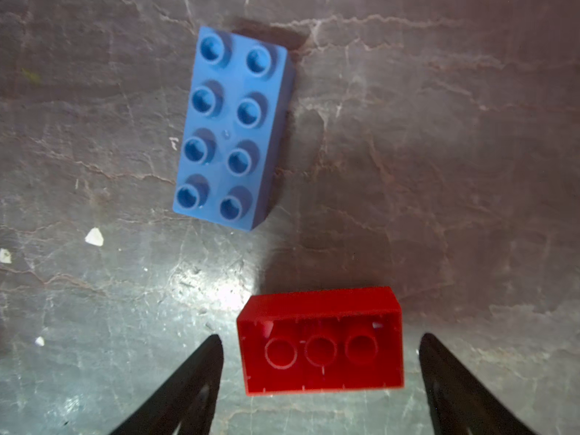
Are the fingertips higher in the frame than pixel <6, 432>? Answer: Yes.
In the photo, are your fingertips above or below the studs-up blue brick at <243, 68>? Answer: In the photo, the fingertips are below the studs-up blue brick at <243, 68>.
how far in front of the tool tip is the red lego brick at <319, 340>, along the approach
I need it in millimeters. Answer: 6 millimeters more.
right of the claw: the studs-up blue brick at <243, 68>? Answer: no
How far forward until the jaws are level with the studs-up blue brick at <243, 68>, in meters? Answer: The studs-up blue brick at <243, 68> is 0.035 meters ahead.
